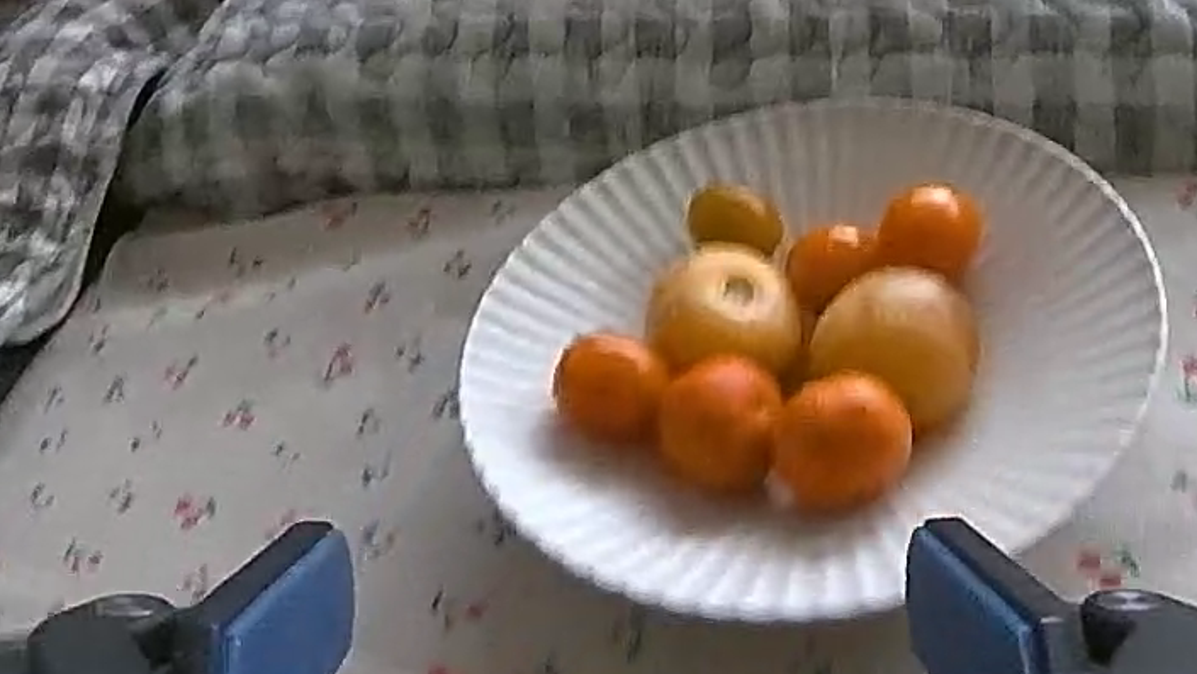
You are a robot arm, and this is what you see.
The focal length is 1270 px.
Query: Suppose a gust pushed the brown fruit at (907,326) rightward in the camera's view. Would that bring it nearer to the orange tomato at (719,418) side to side?
Result: no
Query: If one arm comes in from the left edge of the photo and another from the right, which arm is nearer to the white ribbed plate at (1067,287), right or left?
Result: right
Query: Taking error as where the robot ended minus where it should be, in image x increasing rightward: if it should be at the brown fruit at (907,326) but ended at the orange tomato at (719,418), is the error positive or negative?
Result: negative
